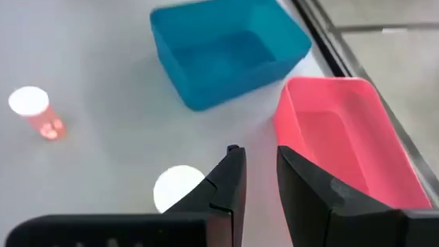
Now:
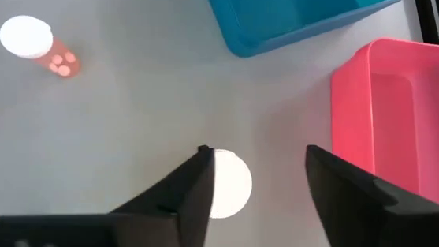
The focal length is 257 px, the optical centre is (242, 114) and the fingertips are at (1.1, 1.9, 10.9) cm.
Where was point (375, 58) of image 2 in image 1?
[297, 96]
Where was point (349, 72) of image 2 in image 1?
[281, 109]
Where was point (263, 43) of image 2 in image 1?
[210, 92]
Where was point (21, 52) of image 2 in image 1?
[23, 112]
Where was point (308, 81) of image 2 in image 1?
[255, 125]
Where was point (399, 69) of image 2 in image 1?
[323, 105]
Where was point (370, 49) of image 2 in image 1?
[287, 87]
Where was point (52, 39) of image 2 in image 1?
[49, 102]
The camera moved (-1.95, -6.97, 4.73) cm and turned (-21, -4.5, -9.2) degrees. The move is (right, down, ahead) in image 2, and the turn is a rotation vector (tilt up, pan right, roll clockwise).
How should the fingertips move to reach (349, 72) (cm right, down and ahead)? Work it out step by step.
Same point in image 1: (281, 109)
Lens distortion: small
Without the rotation = (281, 109) rotated by (21, 4.5, 9.2) degrees = (314, 18)
Shift in y = 18 - 72 = -54 px
Pixels from centre = 18 - 114 = -96 px
Depth = (focal length · move down - pixels from centre · move ahead) / shift = (257 · (-6.97) - (-96) · 4.73) / (-54) = (-1791.29 - (-454.08)) / (-54) = -1337.21 / (-54) = 24.8 cm
Right of the camera ≈ 10.5 cm
Down from the camera ≈ -4.1 cm
Offset = (right, down, depth) - fingertips = (10.5, -4.1, 24.8) - (1.1, 1.9, 10.9) = (9.4, -6.0, 13.9) cm
Between the fingers? no
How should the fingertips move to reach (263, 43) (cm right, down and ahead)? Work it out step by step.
Same point in image 1: (210, 92)
Lens distortion: small
Without the rotation = (210, 92) rotated by (21, 4.5, 9.2) degrees = (241, -14)
Shift in y = -14 - 43 = -57 px
Pixels from centre = -14 - 114 = -128 px
Depth = (focal length · move down - pixels from centre · move ahead) / shift = (257 · (-6.97) - (-128) · 4.73) / (-57) = (-1791.29 - (-605.44)) / (-57) = -1185.85 / (-57) = 20.8 cm
Right of the camera = (x - centre x) · depth / focal length = (263 - 242) · 20.8 / 257 = 1.7 cm
Down from the camera = (y - centre y) · depth / focal length = (43 - 114) · 20.8 / 257 = -5.7 cm
Offset = (right, down, depth) - fingertips = (1.7, -5.7, 20.8) - (1.1, 1.9, 10.9) = (0.6, -7.6, 9.9) cm
Between the fingers? no
